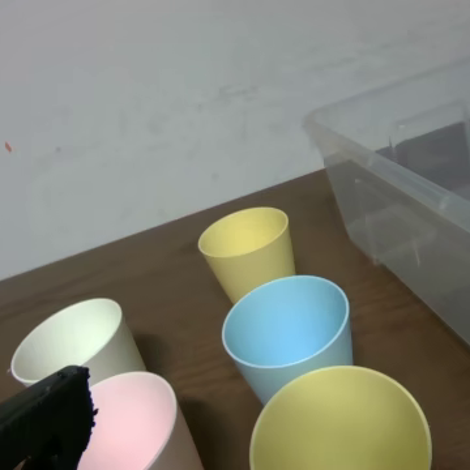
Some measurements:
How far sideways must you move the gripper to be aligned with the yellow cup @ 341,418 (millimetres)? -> 30 millimetres right.
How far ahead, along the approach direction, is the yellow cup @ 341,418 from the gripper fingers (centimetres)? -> 8.7 centimetres.
